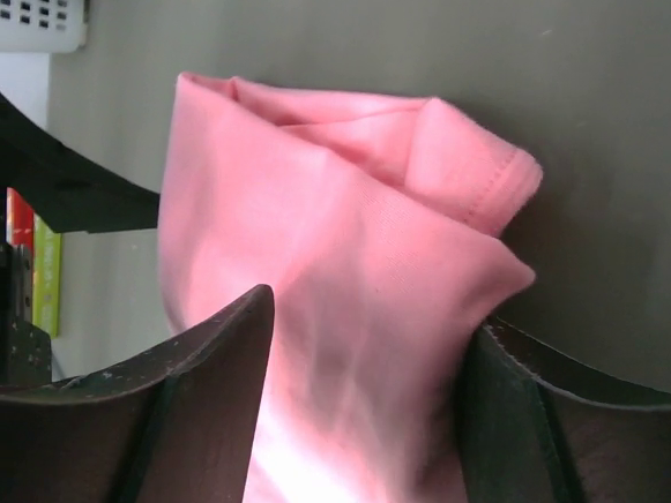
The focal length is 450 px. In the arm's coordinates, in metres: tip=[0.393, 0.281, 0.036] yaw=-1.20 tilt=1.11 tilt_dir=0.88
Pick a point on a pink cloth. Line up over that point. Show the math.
Pink cloth: pixel (363, 204)
Going straight down, the gripper lands at: (355, 293)
Gap right in the image ~ 0.017 m
Gap up in the image ~ 0.028 m
Image right, in the arm's axes = (cos(yaw), sin(yaw)) = (cos(-1.20), sin(-1.20)) = (0.362, -0.932)
Image up, in the arm's axes = (-sin(yaw), cos(yaw)) = (0.932, 0.362)
Move = gap right * image right + gap up * image up = 0.017 * (0.362, -0.932) + 0.028 * (0.932, 0.362) = (0.032, -0.006) m
Goal = tip + move = (0.393, 0.281) + (0.032, -0.006) = (0.425, 0.275) m
Length of the move = sqrt(0.032**2 + (-0.006)**2) = 0.033 m
Lined up to begin with (within 0.02 m)? 0.033 >= 0.02, so no
